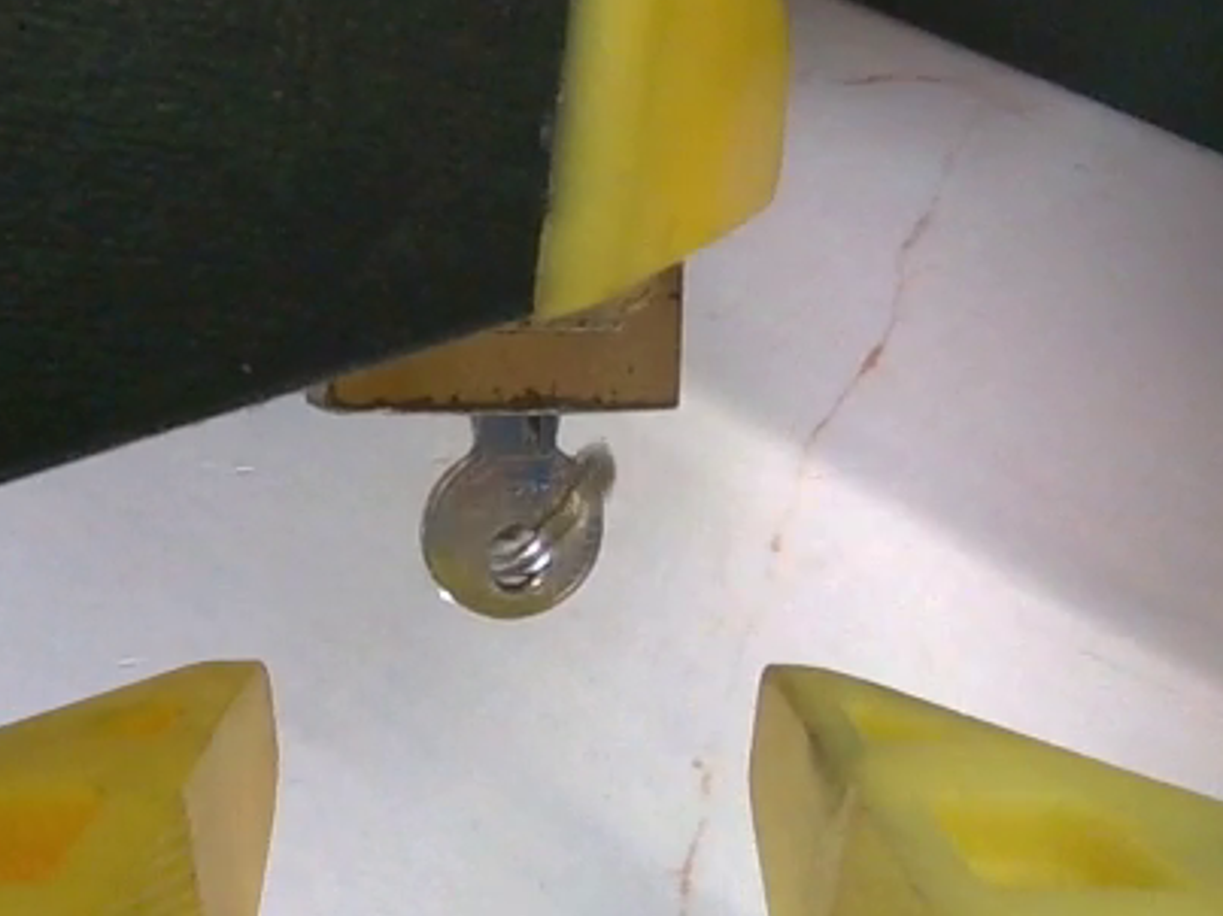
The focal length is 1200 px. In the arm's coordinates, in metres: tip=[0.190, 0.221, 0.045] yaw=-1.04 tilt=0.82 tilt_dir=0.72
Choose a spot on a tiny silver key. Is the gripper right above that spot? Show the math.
Tiny silver key: pixel (514, 535)
Where the gripper would land: (579, 720)
Gap right in the image ≈ 0.001 m
Gap up in the image ≈ 0.015 m
Image right, in the arm's axes = (cos(yaw), sin(yaw)) = (cos(-1.04), sin(-1.04)) = (0.506, -0.862)
Image up, in the arm's axes = (-sin(yaw), cos(yaw)) = (0.862, 0.506)
Move = gap right × image right + gap up × image up = 0.001 × (0.506, -0.862) + 0.015 × (0.862, 0.506) = (0.013, 0.007) m
Goal = tip + move = (0.190, 0.221) + (0.013, 0.007) = (0.203, 0.228) m
Distance to move = √(0.013² + 0.007²) = 0.015 m
Lined up (within 0.02 m)? 0.015 < 0.02, so yes
